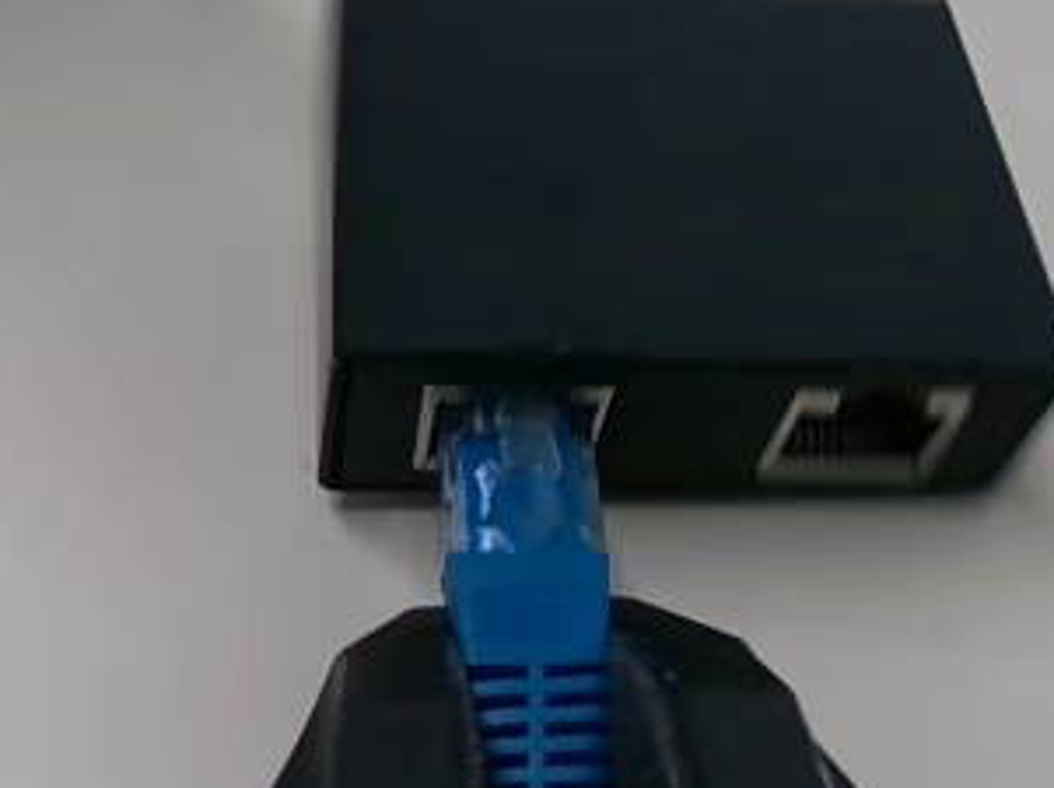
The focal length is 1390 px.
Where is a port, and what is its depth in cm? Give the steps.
Location: (880, 436)
Edge pixels: (779, 433), (954, 437)
Size in pixels = sqrt((954 - 779)^2 + (437 - 433)^2) = 175 px
Real size: about 1.4 cm
Distance from the camera = focal length * real size / size in pixels = 1390 * 1.4 / 175 = 11.1 cm
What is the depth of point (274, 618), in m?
0.10
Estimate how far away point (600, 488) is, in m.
0.11
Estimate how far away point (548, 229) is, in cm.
10.4
